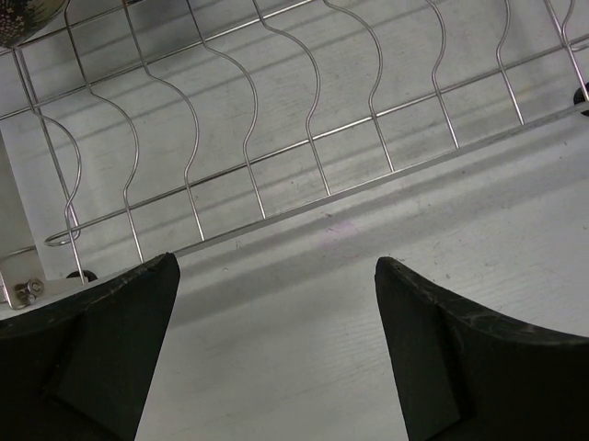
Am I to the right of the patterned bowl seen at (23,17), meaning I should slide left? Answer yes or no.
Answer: Yes
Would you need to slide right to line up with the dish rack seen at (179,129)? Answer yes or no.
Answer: No
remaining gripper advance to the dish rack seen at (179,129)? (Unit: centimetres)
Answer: 13.8
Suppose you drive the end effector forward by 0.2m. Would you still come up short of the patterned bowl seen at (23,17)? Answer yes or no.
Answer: No
